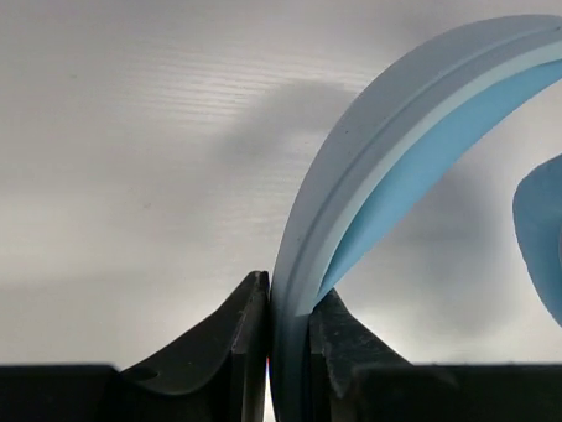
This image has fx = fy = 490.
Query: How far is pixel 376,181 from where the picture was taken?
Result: Close to 10.9 centimeters.
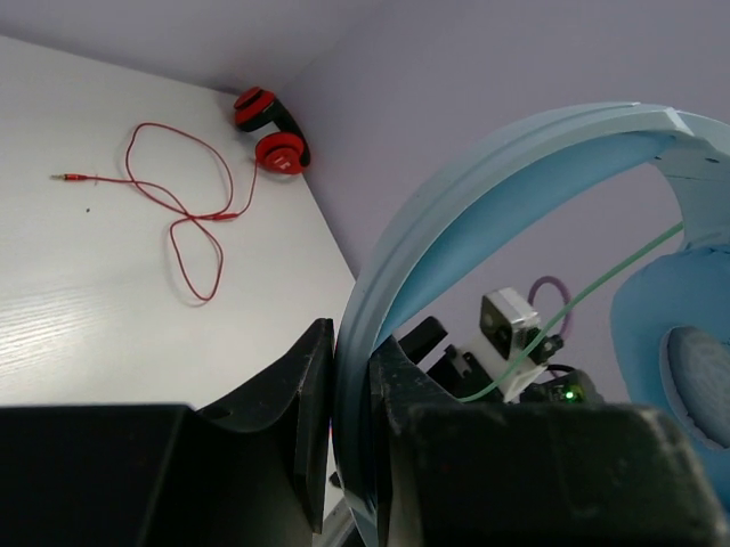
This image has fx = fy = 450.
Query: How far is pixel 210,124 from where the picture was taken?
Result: Close to 74.3 centimeters.
